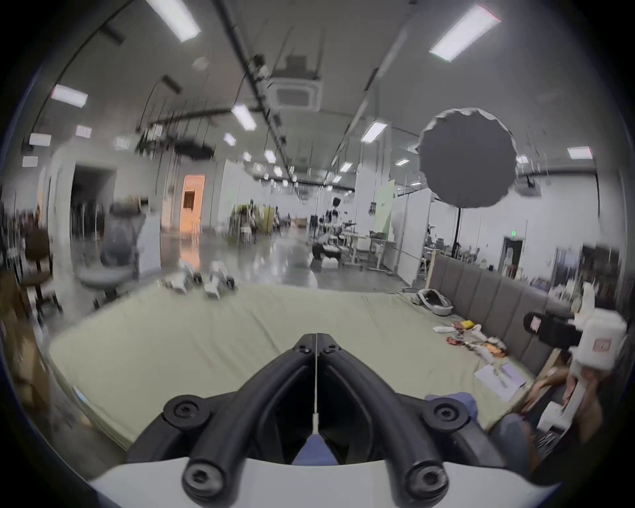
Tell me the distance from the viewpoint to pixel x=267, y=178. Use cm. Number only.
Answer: 759.4
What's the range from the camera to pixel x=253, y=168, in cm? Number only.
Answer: 731.9
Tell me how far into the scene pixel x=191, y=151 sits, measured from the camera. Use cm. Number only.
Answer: 526.9
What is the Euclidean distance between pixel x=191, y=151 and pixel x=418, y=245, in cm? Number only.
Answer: 776.4
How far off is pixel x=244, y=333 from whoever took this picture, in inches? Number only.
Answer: 26.2
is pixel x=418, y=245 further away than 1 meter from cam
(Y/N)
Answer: Y.
